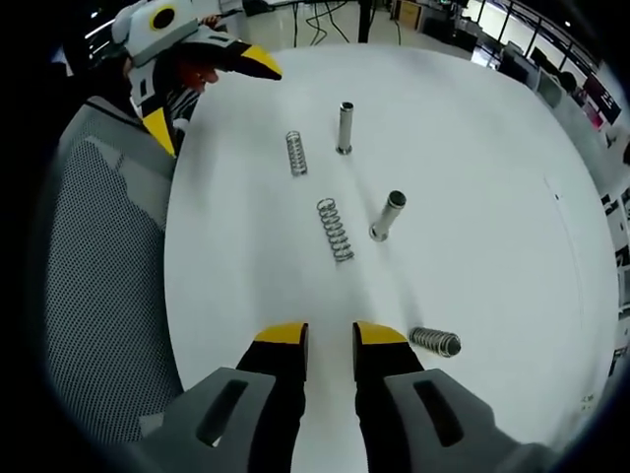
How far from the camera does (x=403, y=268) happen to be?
0.527ft

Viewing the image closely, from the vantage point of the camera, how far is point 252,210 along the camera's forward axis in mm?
185

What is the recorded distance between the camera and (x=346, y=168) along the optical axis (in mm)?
199

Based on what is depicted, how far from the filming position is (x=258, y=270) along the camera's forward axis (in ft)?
0.537

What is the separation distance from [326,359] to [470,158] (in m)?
0.275

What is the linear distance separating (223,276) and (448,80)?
20.30 inches

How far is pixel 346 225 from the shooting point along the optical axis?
17.6cm

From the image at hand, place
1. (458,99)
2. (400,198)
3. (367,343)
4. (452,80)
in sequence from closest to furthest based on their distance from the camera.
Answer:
1. (367,343)
2. (400,198)
3. (458,99)
4. (452,80)

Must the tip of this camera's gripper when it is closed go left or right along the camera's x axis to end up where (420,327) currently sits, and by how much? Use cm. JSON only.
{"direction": "right", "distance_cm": 7.3}

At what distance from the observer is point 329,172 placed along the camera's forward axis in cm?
19.7

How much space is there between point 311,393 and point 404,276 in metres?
0.120

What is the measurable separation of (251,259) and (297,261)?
4.0cm

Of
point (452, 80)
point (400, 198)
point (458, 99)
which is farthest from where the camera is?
point (452, 80)

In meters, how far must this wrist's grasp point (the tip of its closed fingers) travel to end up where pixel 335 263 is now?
0.054

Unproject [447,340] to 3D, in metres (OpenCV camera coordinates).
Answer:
(0.071, 0.062, 0.093)

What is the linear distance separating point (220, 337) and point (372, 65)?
1.540 feet

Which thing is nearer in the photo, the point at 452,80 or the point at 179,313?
the point at 179,313

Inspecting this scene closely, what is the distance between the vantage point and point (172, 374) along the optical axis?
0.143 metres

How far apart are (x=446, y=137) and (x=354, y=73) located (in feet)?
0.635

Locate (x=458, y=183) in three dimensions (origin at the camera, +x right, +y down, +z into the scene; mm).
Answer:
(148, -54, 191)

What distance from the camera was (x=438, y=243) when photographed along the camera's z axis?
0.167 meters

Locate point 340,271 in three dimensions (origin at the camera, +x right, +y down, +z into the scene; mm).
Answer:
(13, 30, 162)

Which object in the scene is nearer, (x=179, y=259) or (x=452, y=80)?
(x=179, y=259)

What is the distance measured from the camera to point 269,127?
0.228m

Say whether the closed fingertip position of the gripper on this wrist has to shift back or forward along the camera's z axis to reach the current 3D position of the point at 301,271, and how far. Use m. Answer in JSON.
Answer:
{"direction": "forward", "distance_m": 0.037}

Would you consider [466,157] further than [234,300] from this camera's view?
Yes

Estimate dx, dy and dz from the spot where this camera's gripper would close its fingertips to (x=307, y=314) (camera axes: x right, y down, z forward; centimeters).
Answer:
(-1.6, 0.1, 2.4)
